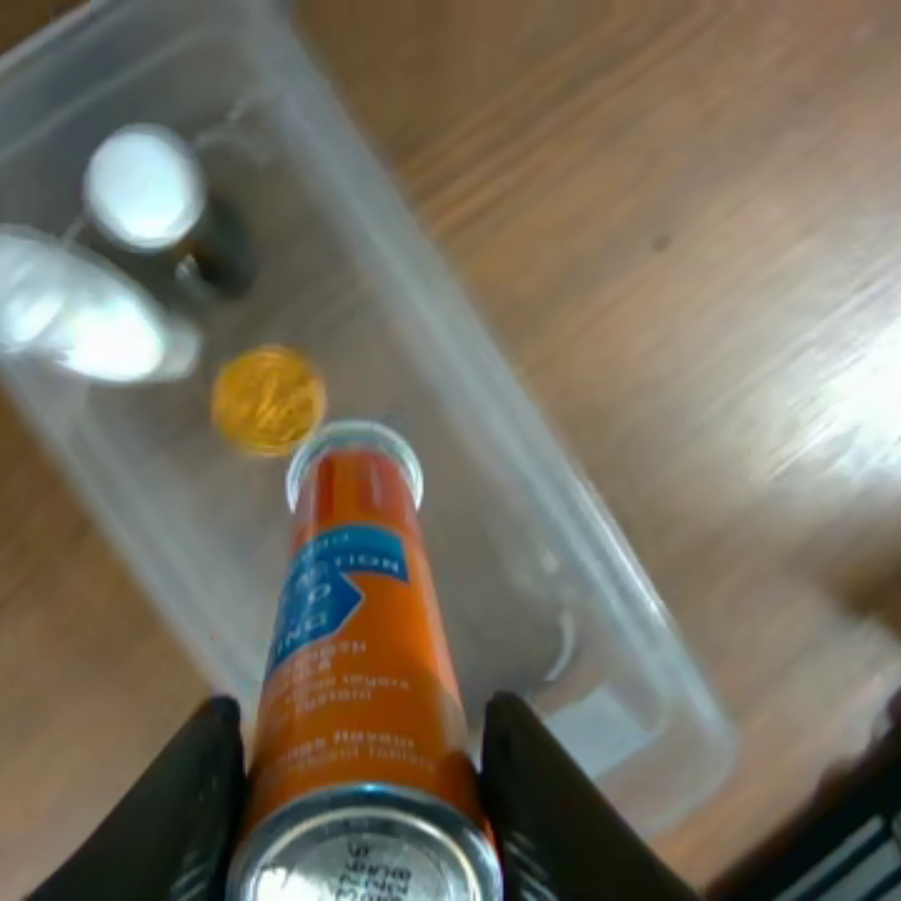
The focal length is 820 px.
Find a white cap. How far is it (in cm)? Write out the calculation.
Position in the image: (158, 193)
Edge pixels: (103, 230), (186, 147)
Size in pixels = √((186 − 103)² + (230 − 147)²) = 117 px
Physical size ≈ 3.4 cm
Distance = focal length × physical size ÷ size in pixels = 820 × 3.4 ÷ 117 = 23.8 cm
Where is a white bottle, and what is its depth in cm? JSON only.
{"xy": [58, 306], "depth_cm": 22.5}
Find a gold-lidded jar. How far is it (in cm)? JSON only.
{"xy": [266, 396], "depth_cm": 29.8}
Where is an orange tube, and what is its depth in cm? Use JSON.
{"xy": [351, 624], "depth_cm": 10.6}
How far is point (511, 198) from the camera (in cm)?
35.2
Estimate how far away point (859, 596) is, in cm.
37.7
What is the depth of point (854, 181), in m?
0.361
